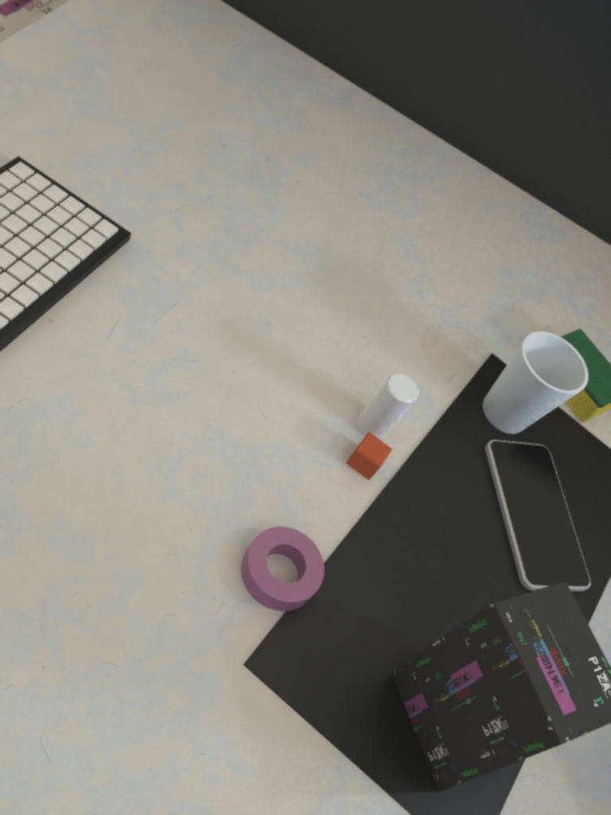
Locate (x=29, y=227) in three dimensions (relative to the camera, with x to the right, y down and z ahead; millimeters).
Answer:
(-244, -159, 740)

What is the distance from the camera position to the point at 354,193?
0.958 meters

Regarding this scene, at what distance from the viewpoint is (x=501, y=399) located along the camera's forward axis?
2.647 ft

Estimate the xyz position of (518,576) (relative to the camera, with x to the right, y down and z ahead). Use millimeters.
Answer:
(188, 150, 740)

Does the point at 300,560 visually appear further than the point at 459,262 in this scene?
No

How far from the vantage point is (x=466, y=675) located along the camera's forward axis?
0.563 metres

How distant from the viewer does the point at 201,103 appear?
3.113 ft

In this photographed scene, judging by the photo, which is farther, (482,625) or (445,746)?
(445,746)

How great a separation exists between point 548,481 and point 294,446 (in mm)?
256

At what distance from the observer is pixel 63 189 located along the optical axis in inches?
30.82

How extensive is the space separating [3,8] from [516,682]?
1.897 m

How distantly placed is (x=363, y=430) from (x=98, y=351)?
24.6cm

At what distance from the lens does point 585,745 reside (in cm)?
67.4

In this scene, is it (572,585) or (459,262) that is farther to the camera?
(459,262)

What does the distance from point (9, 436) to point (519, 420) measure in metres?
0.466

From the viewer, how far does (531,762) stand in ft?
2.130

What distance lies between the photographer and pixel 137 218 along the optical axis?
0.815m
